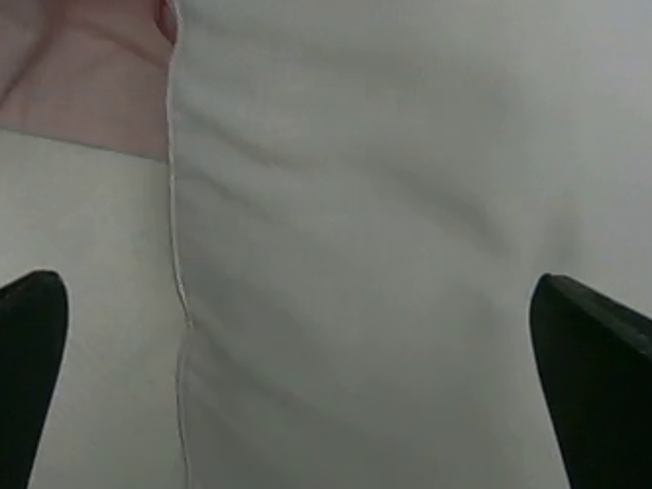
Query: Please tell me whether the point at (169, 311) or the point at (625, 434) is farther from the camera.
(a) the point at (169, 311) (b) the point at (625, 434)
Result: (a)
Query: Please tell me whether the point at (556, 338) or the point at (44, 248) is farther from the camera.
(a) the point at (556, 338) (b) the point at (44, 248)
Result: (b)
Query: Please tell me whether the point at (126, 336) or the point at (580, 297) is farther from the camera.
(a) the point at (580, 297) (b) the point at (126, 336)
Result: (b)
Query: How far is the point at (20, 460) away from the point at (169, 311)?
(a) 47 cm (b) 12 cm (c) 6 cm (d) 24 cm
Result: (d)
